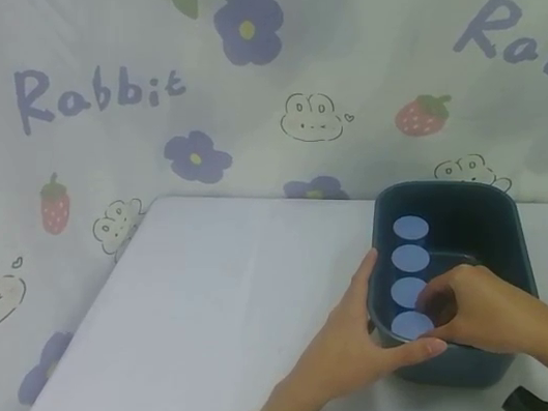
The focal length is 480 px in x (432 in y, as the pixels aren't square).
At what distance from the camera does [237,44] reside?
0.616 meters

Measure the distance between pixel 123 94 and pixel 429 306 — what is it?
1.634ft

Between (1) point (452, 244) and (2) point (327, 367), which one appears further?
(1) point (452, 244)

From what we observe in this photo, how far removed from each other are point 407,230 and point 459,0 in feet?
0.988

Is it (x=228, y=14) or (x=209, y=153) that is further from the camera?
(x=209, y=153)

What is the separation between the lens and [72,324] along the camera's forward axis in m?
0.681

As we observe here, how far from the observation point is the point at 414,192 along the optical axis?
56.7cm

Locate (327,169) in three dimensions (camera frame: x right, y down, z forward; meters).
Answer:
(0.086, -0.064, 0.763)

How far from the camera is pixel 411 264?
0.553 metres

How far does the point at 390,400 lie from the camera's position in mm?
536

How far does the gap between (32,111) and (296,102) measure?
33.3 centimetres

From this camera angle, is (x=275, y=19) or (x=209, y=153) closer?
(x=275, y=19)

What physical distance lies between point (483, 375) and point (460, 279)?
155mm

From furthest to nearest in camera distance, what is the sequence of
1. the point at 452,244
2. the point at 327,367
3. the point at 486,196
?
the point at 452,244 > the point at 486,196 > the point at 327,367

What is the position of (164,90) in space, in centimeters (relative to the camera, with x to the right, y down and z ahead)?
(-15.5, -18.2, 68.9)

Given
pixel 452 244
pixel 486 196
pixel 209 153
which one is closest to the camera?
pixel 486 196

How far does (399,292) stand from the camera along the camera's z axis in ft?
1.729

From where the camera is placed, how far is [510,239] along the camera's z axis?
543 millimetres

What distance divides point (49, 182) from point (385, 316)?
0.453 metres

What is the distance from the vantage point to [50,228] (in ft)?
2.105

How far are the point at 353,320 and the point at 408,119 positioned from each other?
334 millimetres

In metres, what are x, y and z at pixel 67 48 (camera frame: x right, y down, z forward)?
(-0.246, -0.209, 0.583)

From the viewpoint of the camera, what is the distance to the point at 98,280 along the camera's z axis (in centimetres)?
74.6
